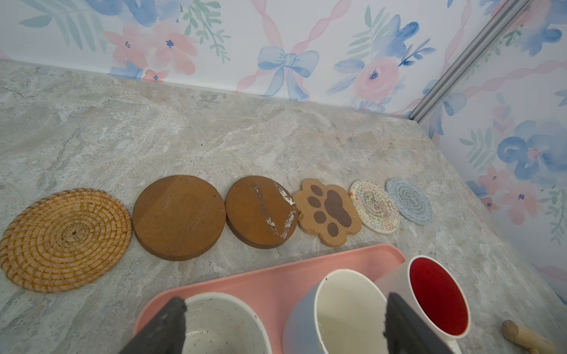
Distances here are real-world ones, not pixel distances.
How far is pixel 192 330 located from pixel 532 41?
87.0 cm

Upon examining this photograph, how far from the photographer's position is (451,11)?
56.9 centimetres

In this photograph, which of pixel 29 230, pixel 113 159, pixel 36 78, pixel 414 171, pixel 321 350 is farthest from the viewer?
pixel 414 171

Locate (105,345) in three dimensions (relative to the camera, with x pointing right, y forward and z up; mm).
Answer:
(-158, 227, -139)

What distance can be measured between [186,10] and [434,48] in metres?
0.60

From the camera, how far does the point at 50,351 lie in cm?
21.3

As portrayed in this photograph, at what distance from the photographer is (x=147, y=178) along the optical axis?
0.33 meters

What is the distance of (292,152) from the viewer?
464 mm

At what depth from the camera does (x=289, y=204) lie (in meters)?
0.38

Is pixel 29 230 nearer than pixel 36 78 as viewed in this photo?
Yes

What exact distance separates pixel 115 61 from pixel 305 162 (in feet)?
1.21

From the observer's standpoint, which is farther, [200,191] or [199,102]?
[199,102]

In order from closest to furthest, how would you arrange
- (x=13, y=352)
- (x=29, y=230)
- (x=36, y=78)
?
(x=13, y=352), (x=29, y=230), (x=36, y=78)

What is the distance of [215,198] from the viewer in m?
0.34

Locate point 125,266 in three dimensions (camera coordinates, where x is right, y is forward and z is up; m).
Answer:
(-0.166, 0.266, -0.087)

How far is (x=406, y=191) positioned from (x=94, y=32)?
2.004 feet

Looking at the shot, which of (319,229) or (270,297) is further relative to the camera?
(319,229)

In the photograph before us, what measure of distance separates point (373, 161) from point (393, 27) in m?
0.29

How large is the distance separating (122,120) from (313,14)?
0.38 m

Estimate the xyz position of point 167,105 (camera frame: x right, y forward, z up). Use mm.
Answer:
(-196, 418, 115)

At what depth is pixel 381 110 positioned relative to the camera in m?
0.75

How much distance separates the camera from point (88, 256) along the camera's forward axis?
0.25m

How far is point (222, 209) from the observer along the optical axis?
13.16 inches
